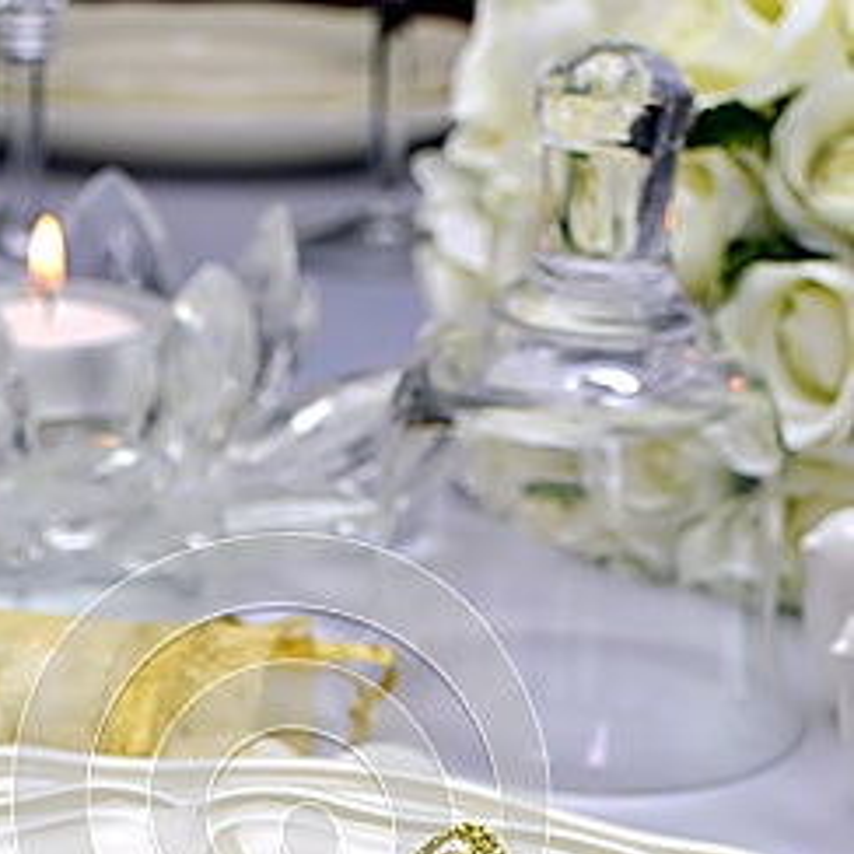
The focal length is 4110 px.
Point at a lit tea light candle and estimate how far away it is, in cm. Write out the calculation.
Pixel: (82, 341)
Endpoints: (33, 229), (127, 425)
Size in pixels = √((127 - 33)² + (425 - 229)²) = 217 px
Actual size ≈ 3.9 cm
Distance from the camera = focal length × actual size / size in pixels = 4110 × 3.9 / 217 = 73.9 cm
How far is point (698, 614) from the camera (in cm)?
69.6
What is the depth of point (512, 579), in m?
0.704
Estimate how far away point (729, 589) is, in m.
0.694
